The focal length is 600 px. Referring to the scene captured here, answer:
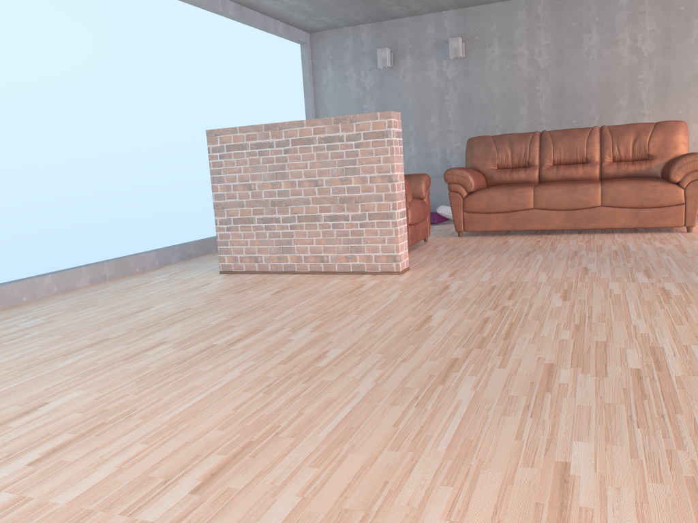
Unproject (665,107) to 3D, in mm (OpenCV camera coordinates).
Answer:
(3372, -1637, 6437)

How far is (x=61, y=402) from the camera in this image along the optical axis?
203 centimetres

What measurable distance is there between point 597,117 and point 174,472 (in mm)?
6463

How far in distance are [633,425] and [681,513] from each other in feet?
1.35

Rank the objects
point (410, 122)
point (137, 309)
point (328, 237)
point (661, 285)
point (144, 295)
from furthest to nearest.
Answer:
point (410, 122)
point (328, 237)
point (144, 295)
point (137, 309)
point (661, 285)

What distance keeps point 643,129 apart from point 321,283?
3.75m

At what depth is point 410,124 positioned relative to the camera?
24.6ft

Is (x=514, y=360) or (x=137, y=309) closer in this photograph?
(x=514, y=360)

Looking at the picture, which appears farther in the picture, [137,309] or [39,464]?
[137,309]

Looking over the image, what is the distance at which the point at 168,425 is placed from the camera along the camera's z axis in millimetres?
1780

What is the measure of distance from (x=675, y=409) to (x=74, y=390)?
1932mm

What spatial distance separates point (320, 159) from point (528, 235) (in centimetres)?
240

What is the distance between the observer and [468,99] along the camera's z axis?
719 cm

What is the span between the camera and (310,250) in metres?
4.21

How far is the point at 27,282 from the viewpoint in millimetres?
3930

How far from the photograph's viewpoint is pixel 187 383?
84.4 inches

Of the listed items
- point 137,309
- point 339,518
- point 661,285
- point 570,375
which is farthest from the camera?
point 137,309

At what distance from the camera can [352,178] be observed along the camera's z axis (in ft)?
13.1

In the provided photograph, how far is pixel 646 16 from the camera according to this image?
6367 mm

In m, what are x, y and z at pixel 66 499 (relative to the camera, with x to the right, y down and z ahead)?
(-0.65, 0.55, 1.40)

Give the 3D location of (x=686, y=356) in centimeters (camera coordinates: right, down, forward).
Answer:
(116, 33, 207)

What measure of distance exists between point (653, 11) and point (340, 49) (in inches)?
140

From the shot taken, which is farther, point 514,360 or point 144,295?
point 144,295
